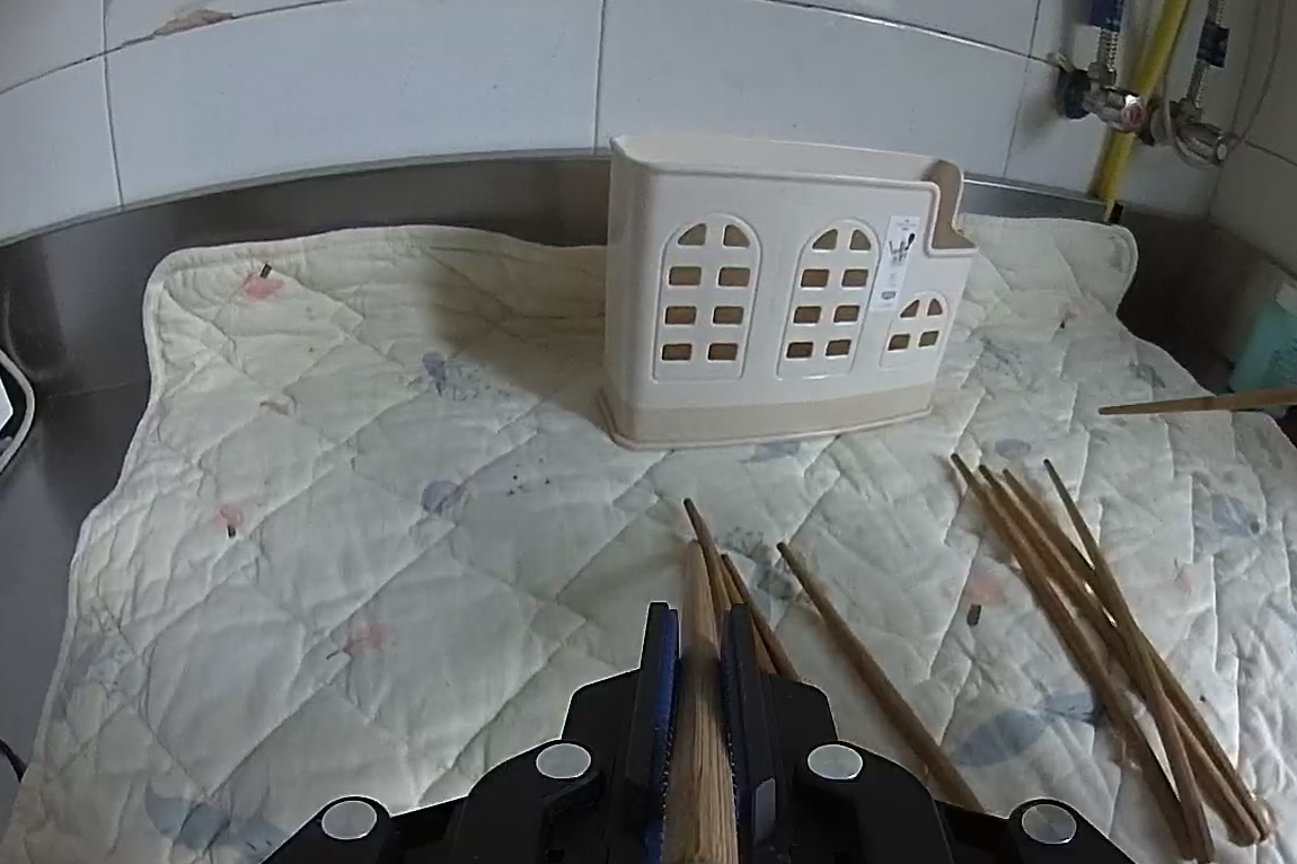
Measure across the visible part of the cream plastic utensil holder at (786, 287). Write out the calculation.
Physical size: about 15.7 cm
Edge pixels: (784, 437), (795, 144)
Apparent size = sqrt((795 - 784)^2 + (437 - 144)^2) = 293 px
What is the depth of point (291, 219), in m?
0.352
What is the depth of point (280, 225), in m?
0.351
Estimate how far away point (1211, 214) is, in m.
0.592
